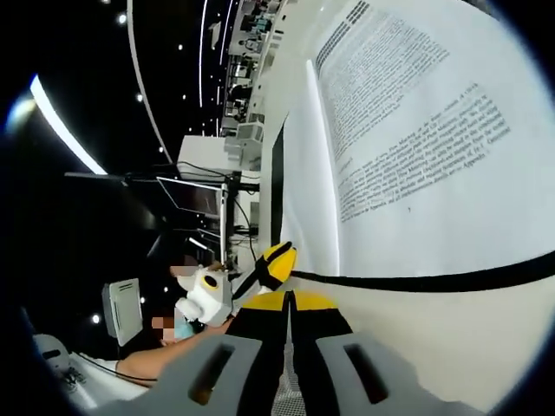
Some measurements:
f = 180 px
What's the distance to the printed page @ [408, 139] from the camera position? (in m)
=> 0.08 meters.
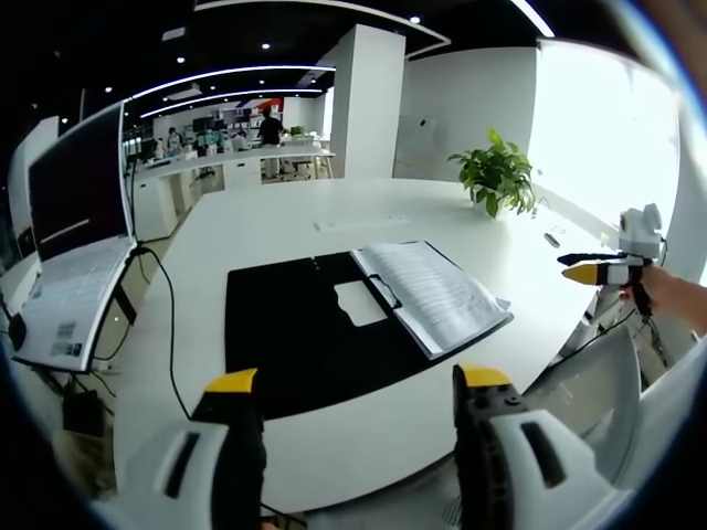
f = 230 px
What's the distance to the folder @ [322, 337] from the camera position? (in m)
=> 0.32 meters.
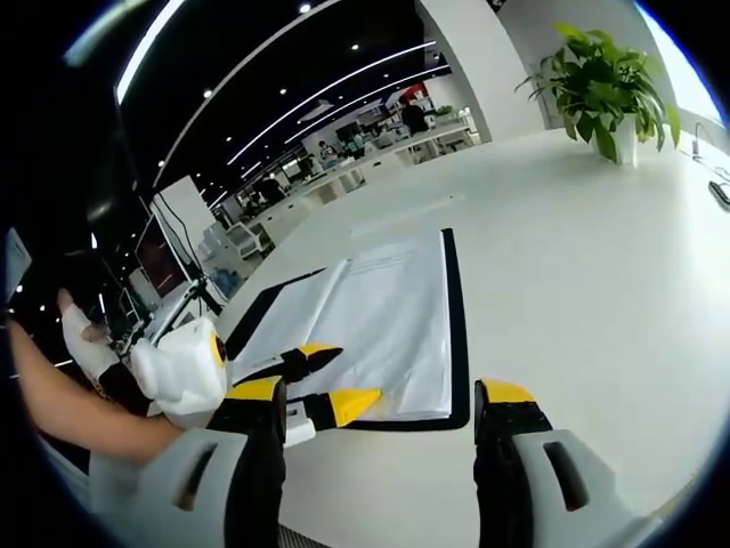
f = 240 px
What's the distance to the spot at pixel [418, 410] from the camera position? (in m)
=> 0.16 meters.
